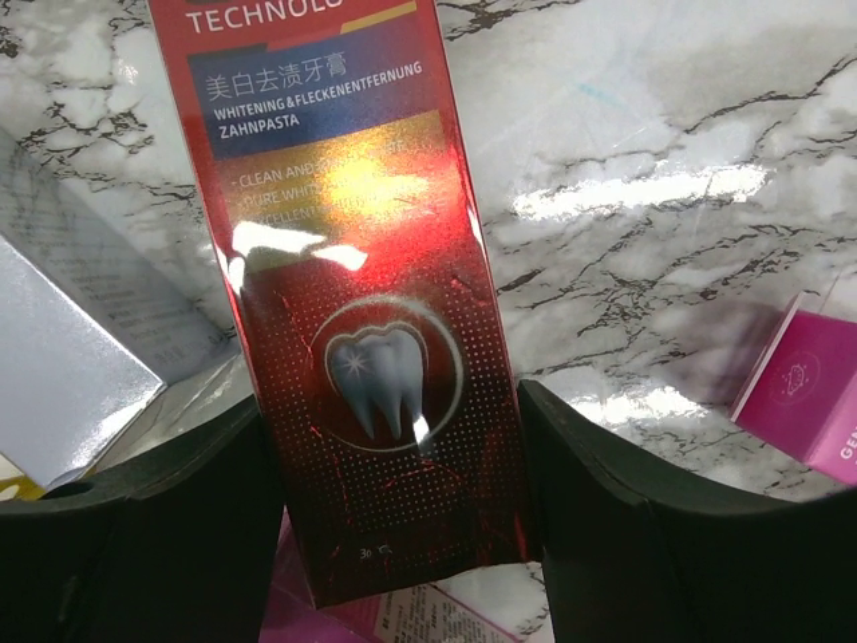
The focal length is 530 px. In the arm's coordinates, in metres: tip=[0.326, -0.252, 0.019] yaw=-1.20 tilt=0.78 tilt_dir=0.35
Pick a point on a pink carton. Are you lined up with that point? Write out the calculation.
Pink carton: pixel (796, 402)
Where the gripper would land if it went straight down: (409, 394)
Gap right in the picture ~ 0.096 m
Gap up in the picture ~ 0.001 m
Picture right, in the arm's axes = (cos(yaw), sin(yaw)) = (cos(-1.20), sin(-1.20)) = (0.362, -0.932)
Picture up, in the arm's axes = (-sin(yaw), cos(yaw)) = (0.932, 0.362)
Move = gap right * picture right + gap up * picture up = 0.096 * (0.362, -0.932) + 0.001 * (0.932, 0.362) = (0.036, -0.089) m
Target = tip + move = (0.326, -0.252) + (0.036, -0.089) = (0.362, -0.341) m
Distance to move = sqrt(0.036**2 + (-0.089)**2) = 0.096 m
Lined up (within 0.02 m)? 0.096 >= 0.02, so no
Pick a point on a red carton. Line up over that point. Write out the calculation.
Red carton: pixel (316, 107)
Where the gripper would land if it went straight down: (409, 394)
Gap right in the picture ~ -0.017 m
Gap up in the picture ~ 0.067 m
Picture right, in the arm's axes = (cos(yaw), sin(yaw)) = (cos(-1.20), sin(-1.20)) = (0.362, -0.932)
Picture up, in the arm's axes = (-sin(yaw), cos(yaw)) = (0.932, 0.362)
Move = gap right * picture right + gap up * picture up = -0.017 * (0.362, -0.932) + 0.067 * (0.932, 0.362) = (0.056, 0.040) m
Target = tip + move = (0.326, -0.252) + (0.056, 0.040) = (0.382, -0.212) m
Distance to move = sqrt(0.056**2 + 0.040**2) = 0.069 m
Lined up to begin with (within 0.02 m)? 0.069 >= 0.02, so no
